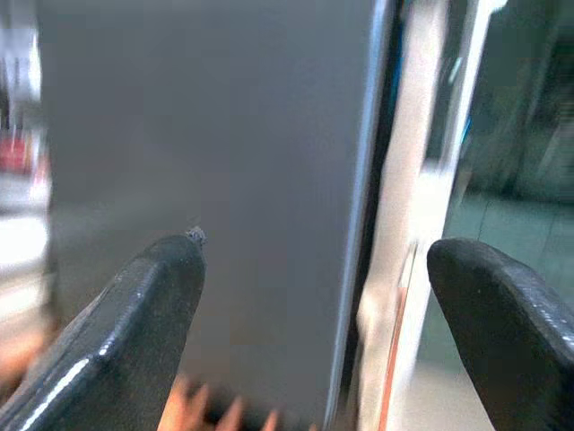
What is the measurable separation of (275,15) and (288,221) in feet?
0.610

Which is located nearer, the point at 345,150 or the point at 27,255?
the point at 345,150

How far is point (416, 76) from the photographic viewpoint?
32.2 centimetres

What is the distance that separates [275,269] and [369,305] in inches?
3.88

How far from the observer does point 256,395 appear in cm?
41.1

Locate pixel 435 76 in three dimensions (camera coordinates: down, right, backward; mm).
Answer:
(-127, 125, -320)

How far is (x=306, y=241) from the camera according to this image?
35.4 cm

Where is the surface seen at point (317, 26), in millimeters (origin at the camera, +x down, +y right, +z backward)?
(-167, 22, -313)

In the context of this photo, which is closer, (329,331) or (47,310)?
(329,331)

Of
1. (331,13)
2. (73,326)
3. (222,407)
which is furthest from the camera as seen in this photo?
(222,407)

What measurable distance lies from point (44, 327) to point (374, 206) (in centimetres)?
48.4

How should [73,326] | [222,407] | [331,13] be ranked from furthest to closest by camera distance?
[222,407], [331,13], [73,326]

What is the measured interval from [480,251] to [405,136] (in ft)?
0.907

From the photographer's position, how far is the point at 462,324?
85mm

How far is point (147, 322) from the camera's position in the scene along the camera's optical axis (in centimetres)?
6.5

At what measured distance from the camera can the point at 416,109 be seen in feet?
1.093

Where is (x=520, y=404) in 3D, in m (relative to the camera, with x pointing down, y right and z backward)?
(0.032, 0.040, -0.065)

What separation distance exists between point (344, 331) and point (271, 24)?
0.965 feet

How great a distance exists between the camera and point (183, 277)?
0.271 feet

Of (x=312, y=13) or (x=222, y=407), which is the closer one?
(x=312, y=13)

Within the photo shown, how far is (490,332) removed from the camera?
2.93 inches

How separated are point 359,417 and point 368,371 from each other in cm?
4.6

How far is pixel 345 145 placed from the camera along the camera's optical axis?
32.5 centimetres
